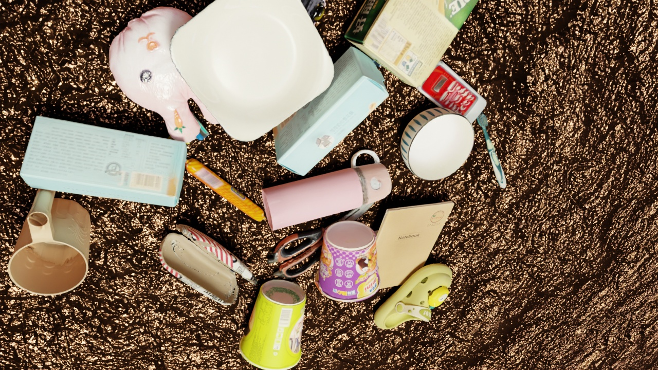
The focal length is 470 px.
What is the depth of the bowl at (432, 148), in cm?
75.1
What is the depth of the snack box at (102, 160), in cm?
57.5
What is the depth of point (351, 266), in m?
0.729
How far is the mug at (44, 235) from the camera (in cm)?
59.8
